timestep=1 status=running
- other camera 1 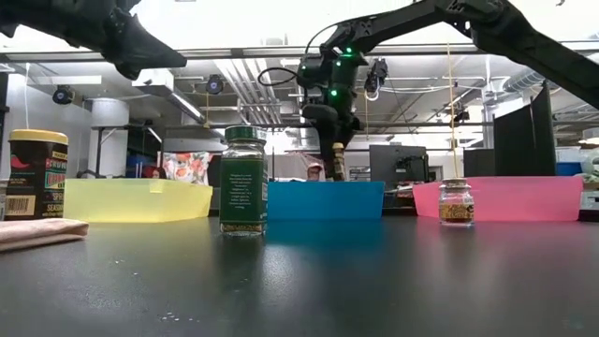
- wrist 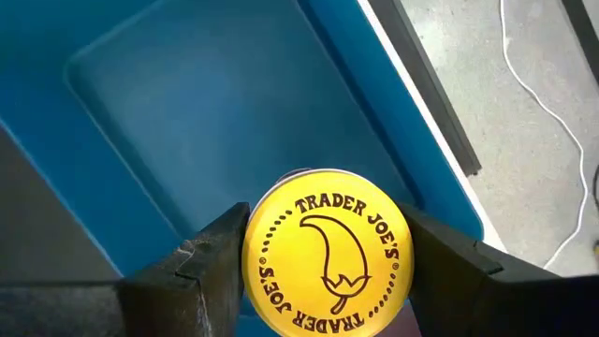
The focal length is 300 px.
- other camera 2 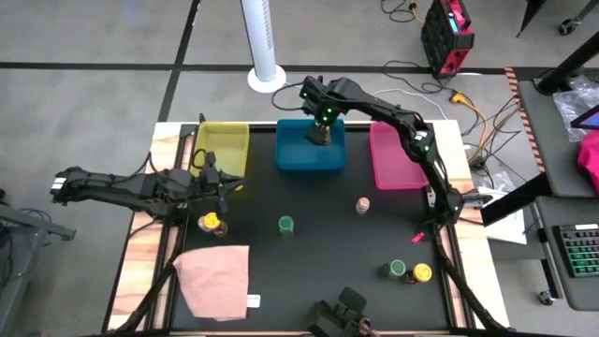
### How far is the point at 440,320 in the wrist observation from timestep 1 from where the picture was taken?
7.4 cm

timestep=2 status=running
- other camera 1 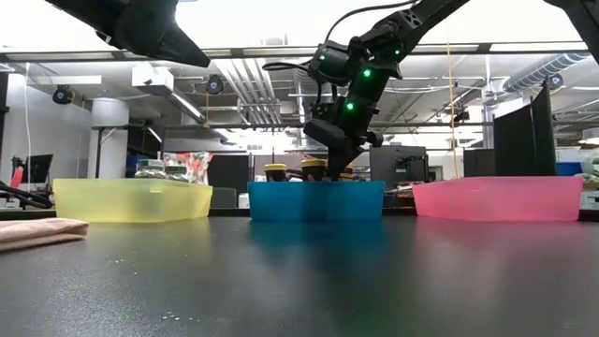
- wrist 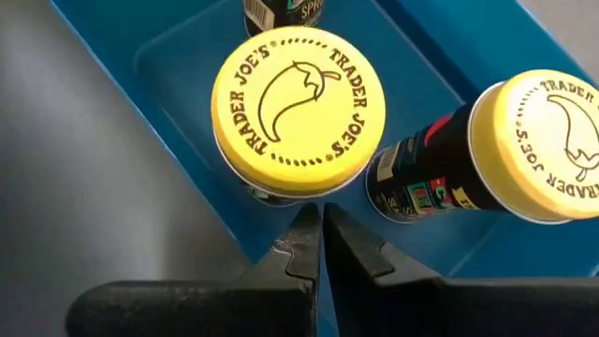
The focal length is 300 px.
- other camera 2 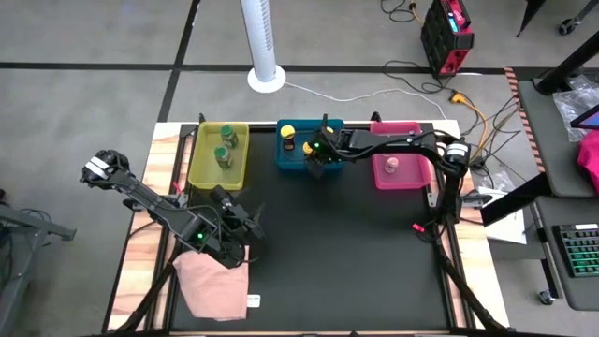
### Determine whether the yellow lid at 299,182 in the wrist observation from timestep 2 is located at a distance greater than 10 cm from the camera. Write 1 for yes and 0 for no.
0

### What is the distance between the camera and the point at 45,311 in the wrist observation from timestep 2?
15.8 cm

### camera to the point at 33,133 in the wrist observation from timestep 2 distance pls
17.5 cm

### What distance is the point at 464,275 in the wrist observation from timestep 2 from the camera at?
18.2 cm

